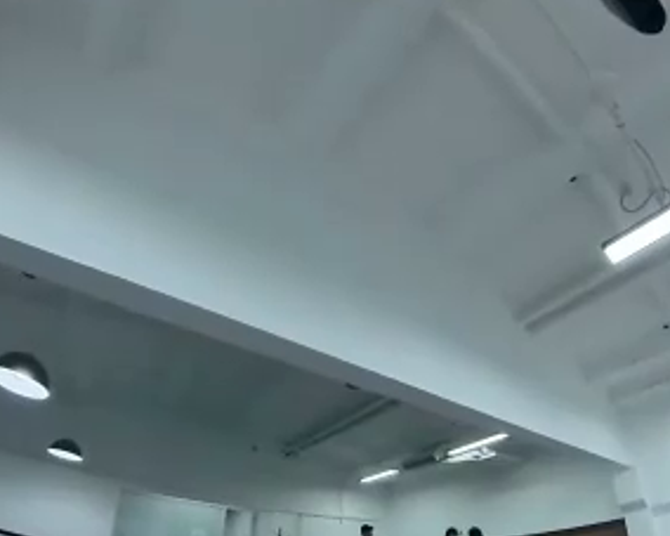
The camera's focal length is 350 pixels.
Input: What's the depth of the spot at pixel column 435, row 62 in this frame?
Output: 2.28 metres
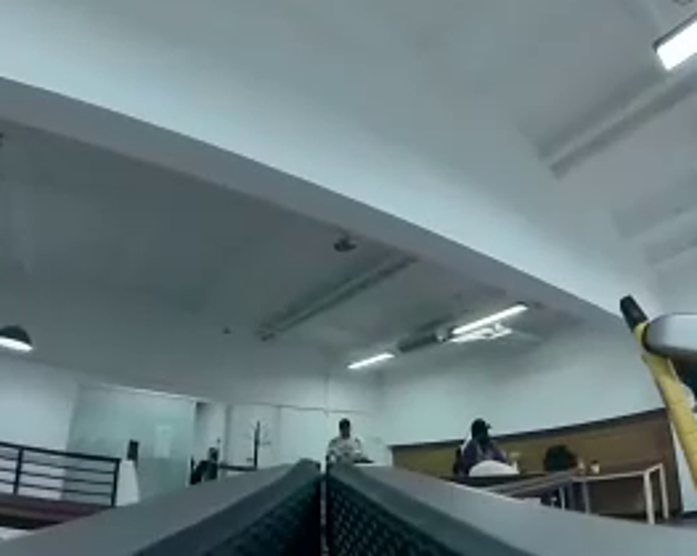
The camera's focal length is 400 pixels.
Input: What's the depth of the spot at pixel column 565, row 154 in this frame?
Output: 3.08 metres
